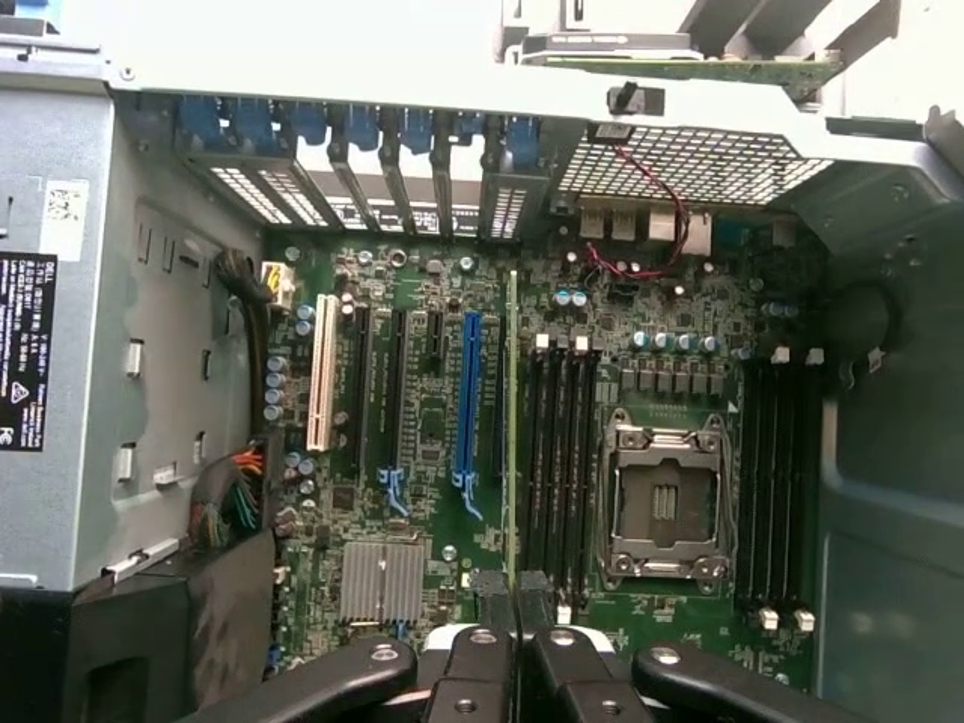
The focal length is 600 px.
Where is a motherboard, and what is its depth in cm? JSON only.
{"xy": [416, 405], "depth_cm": 33.8}
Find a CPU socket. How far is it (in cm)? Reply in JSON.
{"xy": [660, 473], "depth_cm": 33.7}
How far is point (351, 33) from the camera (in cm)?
36.3
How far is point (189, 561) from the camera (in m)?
0.24
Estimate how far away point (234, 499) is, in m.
0.29
